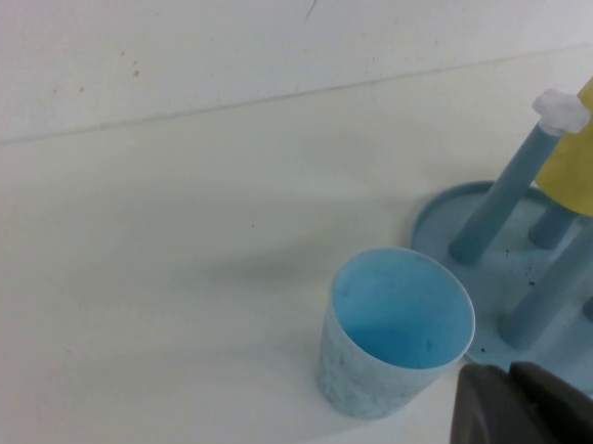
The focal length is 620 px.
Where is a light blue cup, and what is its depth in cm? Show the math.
Position in the image: (400, 314)
Opposite edges: (320, 385), (447, 270)
Apparent span = sqrt((447 - 320)^2 + (385 - 270)^2) = 171 px
Actual span ≈ 10.7 cm
Distance = focal length * actual span / apparent span = 620 * 10.7 / 171 = 38.8 cm
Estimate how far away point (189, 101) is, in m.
0.559
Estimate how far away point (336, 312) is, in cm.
36.0
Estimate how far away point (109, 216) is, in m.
0.483
